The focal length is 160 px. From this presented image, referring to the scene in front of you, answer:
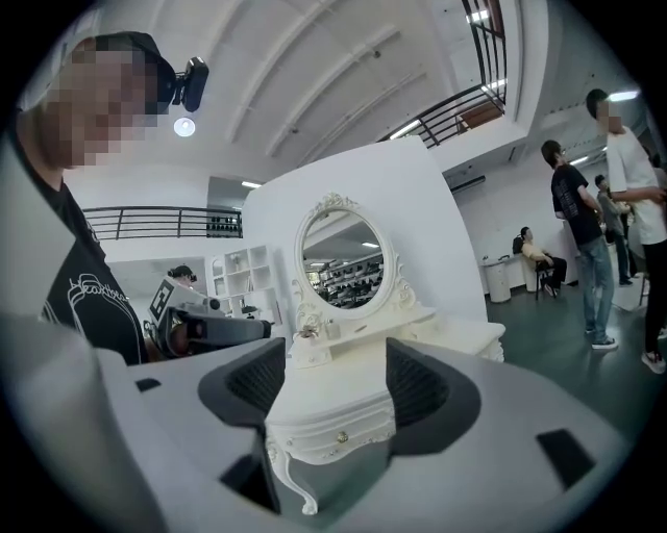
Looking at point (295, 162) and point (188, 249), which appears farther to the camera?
point (295, 162)

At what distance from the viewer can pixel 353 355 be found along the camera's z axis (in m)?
0.641

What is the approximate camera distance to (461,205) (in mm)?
2429

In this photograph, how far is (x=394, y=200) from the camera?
1075mm

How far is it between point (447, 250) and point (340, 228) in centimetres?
69.6

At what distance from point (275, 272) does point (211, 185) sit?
3.636 metres

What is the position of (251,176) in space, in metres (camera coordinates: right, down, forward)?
(-2.570, -2.801, 4.218)

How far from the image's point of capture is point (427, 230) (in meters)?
0.937

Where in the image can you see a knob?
(341, 438)

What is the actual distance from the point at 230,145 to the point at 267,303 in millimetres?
5162

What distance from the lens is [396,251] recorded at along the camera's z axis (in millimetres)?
1079

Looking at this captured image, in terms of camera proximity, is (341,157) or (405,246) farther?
(341,157)

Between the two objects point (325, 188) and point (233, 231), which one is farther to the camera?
point (233, 231)

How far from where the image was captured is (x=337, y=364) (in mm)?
593

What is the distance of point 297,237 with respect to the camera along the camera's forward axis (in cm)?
80.8

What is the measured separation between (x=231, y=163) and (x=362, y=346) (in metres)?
5.666

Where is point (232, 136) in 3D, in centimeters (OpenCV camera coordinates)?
(-305.8, -391.6, 347.6)

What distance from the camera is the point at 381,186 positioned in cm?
113.8
